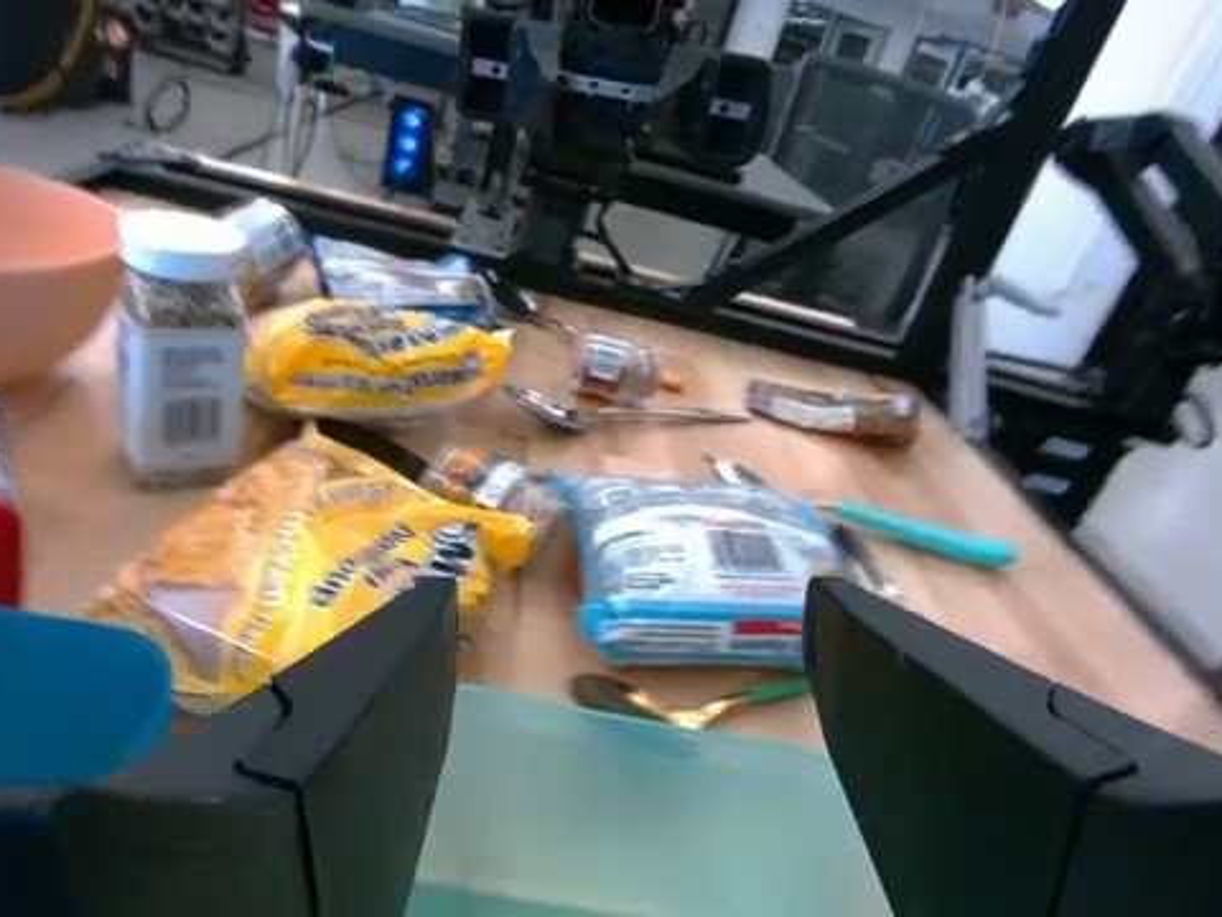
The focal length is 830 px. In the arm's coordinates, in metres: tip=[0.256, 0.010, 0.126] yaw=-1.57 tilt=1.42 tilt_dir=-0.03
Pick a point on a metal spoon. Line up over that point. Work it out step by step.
Metal spoon: pixel (599, 691)
Going straight down, the gripper lands: below the picture
Error right in the picture ≈ 0.037 m
Error up in the picture ≈ 0.143 m
Picture right, in the arm's axes = (cos(yaw), sin(yaw)) = (cos(-1.57), sin(-1.57)) = (0.001, -1.000)
Picture up, in the arm's axes = (-sin(yaw), cos(yaw)) = (1.000, 0.001)
Move = error right * picture right + error up * picture up = 0.037 * (0.001, -1.000) + 0.143 * (1.000, 0.001) = (0.143, -0.037) m
Target = tip + move = (0.256, 0.010) + (0.143, -0.037) = (0.399, -0.027) m
Distance to move = sqrt(0.143^2 + (-0.037)^2) = 0.148 m
Lined up to begin with (within 0.02 m)? 0.148 >= 0.02, so no
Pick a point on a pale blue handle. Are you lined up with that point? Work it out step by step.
Pale blue handle: pixel (983, 551)
Going straight down, the gripper lands: below the picture
Error right in the picture ≈ 0.271 m
Error up in the picture ≈ 0.307 m
Picture right, in the arm's axes = (cos(yaw), sin(yaw)) = (cos(-1.57), sin(-1.57)) = (0.001, -1.000)
Picture up, in the arm's axes = (-sin(yaw), cos(yaw)) = (1.000, 0.001)
Move = error right * picture right + error up * picture up = 0.271 * (0.001, -1.000) + 0.307 * (1.000, 0.001) = (0.307, -0.271) m
Target = tip + move = (0.256, 0.010) + (0.307, -0.271) = (0.563, -0.261) m
Distance to move = sqrt(0.307^2 + (-0.271)^2) = 0.409 m
Lined up (within 0.02 m)? 0.409 >= 0.02, so no
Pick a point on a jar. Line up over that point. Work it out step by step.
Jar: pixel (182, 317)
Going straight down, the gripper lands: below the picture
Error right in the picture ≈ -0.146 m
Error up in the picture ≈ 0.215 m
Picture right, in the arm's axes = (cos(yaw), sin(yaw)) = (cos(-1.57), sin(-1.57)) = (0.001, -1.000)
Picture up, in the arm's axes = (-sin(yaw), cos(yaw)) = (1.000, 0.001)
Move = error right * picture right + error up * picture up = -0.146 * (0.001, -1.000) + 0.215 * (1.000, 0.001) = (0.215, 0.146) m
Target = tip + move = (0.256, 0.010) + (0.215, 0.146) = (0.471, 0.156) m
Distance to move = sqrt(0.215^2 + 0.146^2) = 0.260 m
Lined up to begin with (within 0.02 m)? 0.260 >= 0.02, so no
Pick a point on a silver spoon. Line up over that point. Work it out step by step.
Silver spoon: pixel (571, 419)
Going straight down, the gripper lands: below the picture
Error right in the picture ≈ 0.025 m
Error up in the picture ≈ 0.365 m
Picture right, in the arm's axes = (cos(yaw), sin(yaw)) = (cos(-1.57), sin(-1.57)) = (0.001, -1.000)
Picture up, in the arm's axes = (-sin(yaw), cos(yaw)) = (1.000, 0.001)
Move = error right * picture right + error up * picture up = 0.025 * (0.001, -1.000) + 0.365 * (1.000, 0.001) = (0.365, -0.025) m
Target = tip + move = (0.256, 0.010) + (0.365, -0.025) = (0.621, -0.015) m
Distance to move = sqrt(0.365^2 + (-0.025)^2) = 0.366 m
Lined up to begin with (within 0.02 m)? 0.366 >= 0.02, so no
